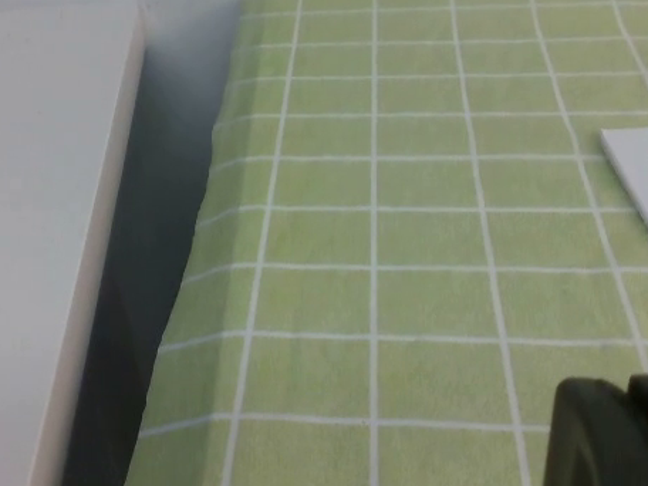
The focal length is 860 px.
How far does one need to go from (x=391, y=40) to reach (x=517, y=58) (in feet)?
0.250

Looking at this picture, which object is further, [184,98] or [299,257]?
[184,98]

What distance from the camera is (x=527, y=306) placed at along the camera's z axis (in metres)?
0.349

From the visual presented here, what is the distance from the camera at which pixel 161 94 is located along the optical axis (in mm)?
636

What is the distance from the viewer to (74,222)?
0.406 meters

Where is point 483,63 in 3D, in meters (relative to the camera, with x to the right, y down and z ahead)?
(0.092, -0.104, 0.502)

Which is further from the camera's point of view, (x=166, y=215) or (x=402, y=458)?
(x=166, y=215)

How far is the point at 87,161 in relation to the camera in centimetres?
44.5

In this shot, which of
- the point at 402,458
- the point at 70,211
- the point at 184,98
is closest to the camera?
the point at 402,458

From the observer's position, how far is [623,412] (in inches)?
3.96

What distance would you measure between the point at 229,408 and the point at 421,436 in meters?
0.069

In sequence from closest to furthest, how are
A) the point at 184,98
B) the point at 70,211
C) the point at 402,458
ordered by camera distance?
the point at 402,458
the point at 70,211
the point at 184,98

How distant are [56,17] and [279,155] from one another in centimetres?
23.9

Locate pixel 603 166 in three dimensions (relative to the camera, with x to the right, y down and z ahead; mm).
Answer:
(133, -37, 420)

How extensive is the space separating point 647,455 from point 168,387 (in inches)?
9.83

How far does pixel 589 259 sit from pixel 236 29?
0.931 ft

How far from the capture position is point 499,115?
45.9cm

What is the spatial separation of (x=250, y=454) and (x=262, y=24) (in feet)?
1.083

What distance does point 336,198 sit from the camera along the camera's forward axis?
407mm

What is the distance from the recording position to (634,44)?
1.679ft

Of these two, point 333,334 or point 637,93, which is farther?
point 637,93

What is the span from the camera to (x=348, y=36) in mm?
533

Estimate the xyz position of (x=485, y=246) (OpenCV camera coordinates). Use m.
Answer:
(0.070, 0.001, 0.377)
